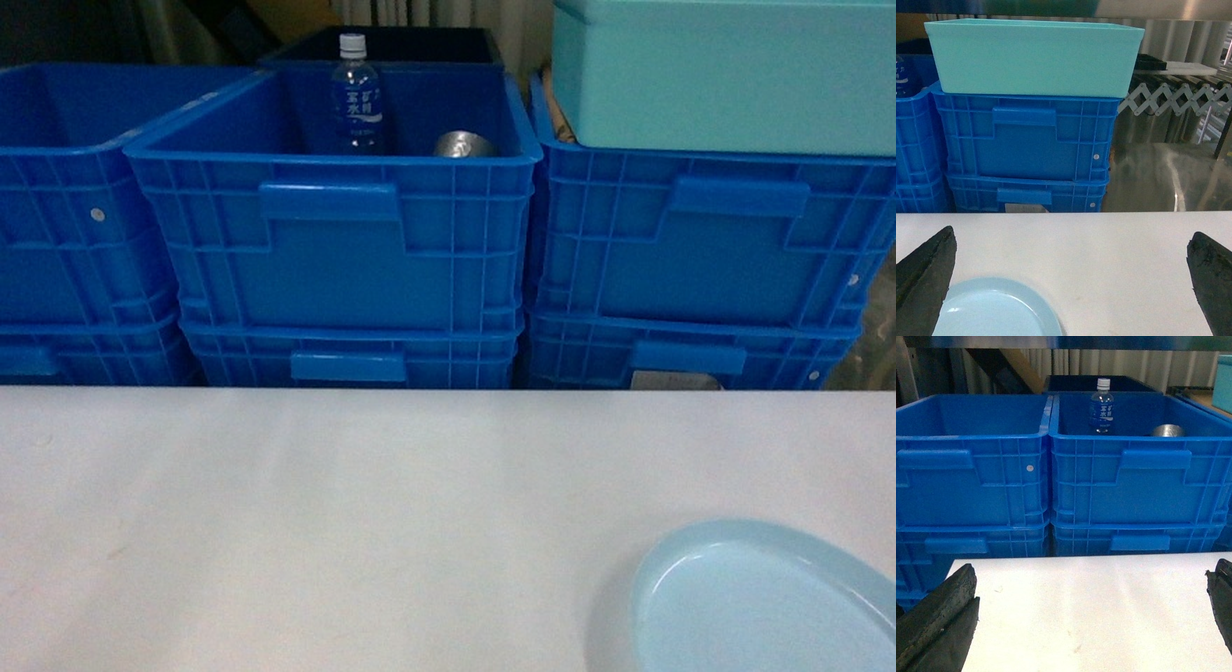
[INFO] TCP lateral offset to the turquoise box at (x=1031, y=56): left by 4 centimetres
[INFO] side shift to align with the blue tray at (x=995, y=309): left by 7 centimetres
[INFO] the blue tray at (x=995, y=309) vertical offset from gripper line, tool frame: down by 25 centimetres
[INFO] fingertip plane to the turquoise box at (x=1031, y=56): 37 centimetres
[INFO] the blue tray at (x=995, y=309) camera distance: 35 centimetres
